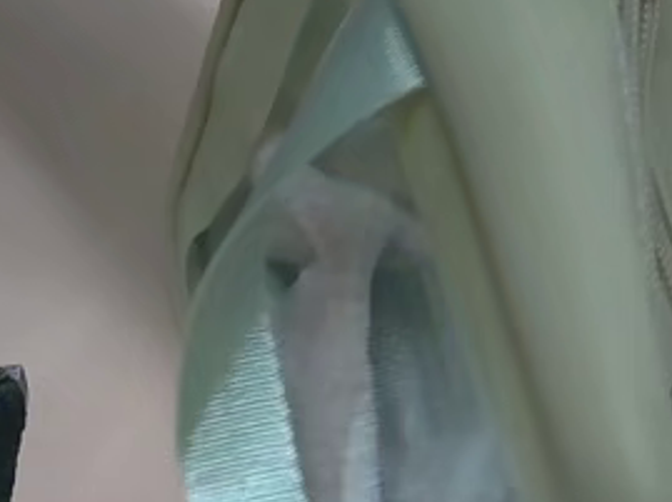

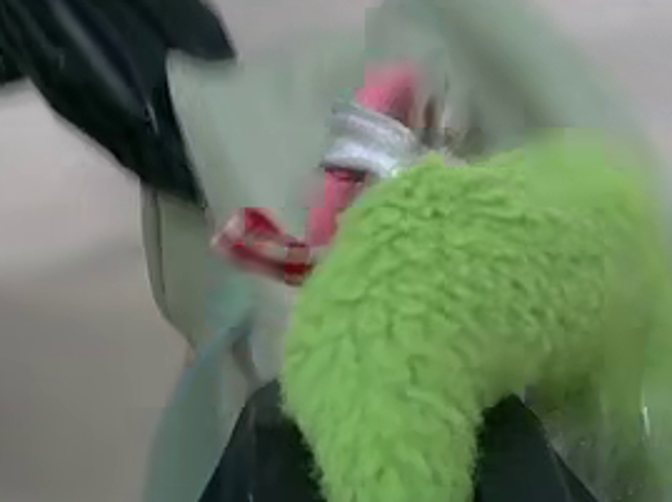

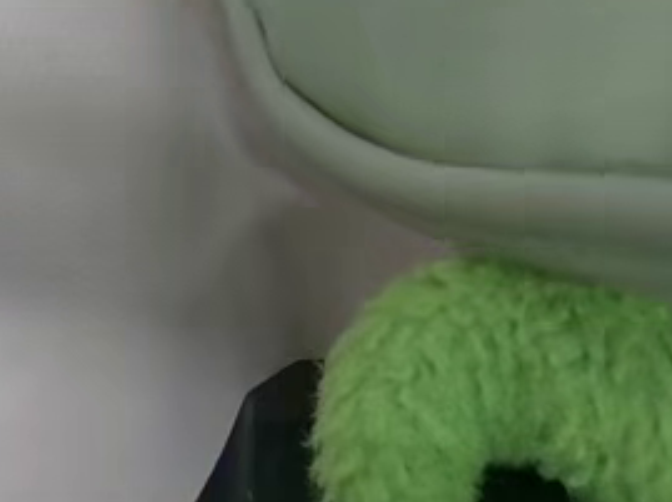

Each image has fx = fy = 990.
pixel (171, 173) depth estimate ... 108 mm
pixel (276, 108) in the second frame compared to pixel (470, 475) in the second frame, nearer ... Pixel (470, 475) in the second frame
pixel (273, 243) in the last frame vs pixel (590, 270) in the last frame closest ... Pixel (590, 270) in the last frame
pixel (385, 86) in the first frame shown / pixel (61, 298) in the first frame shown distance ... 162 mm
